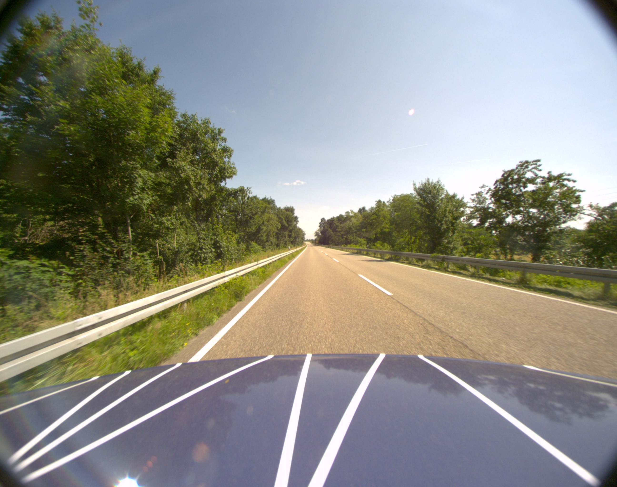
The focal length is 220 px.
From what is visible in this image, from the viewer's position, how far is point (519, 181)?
12.6m

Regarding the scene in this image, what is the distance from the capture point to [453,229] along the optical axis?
57.4 ft

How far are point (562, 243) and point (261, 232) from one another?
32596 millimetres

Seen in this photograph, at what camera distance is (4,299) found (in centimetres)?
462

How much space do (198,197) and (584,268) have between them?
19.2m

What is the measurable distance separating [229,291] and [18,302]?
4003 mm

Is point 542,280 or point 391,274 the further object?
point 391,274

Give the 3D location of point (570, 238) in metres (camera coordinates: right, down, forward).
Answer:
(12.47, -0.36, 10.35)

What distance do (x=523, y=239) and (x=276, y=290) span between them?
15.1m

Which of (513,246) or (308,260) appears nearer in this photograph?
(513,246)

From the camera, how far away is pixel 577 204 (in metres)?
10.4

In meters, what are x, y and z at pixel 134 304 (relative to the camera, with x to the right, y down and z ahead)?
(-4.69, 1.55, 5.79)

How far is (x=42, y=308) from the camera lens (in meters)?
4.84

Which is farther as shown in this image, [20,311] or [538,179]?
[538,179]

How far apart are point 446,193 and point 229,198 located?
1750cm

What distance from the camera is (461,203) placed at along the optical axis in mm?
20211

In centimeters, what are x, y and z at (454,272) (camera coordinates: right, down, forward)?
(728, 134, 1093)

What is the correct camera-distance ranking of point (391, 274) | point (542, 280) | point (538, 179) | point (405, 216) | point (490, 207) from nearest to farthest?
point (542, 280)
point (391, 274)
point (538, 179)
point (490, 207)
point (405, 216)

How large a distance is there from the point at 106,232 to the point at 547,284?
18172 mm

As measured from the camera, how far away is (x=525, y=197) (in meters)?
12.9

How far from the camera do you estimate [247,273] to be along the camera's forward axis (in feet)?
28.6

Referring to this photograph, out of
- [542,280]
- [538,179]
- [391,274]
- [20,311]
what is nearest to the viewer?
[20,311]

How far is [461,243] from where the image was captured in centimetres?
2201
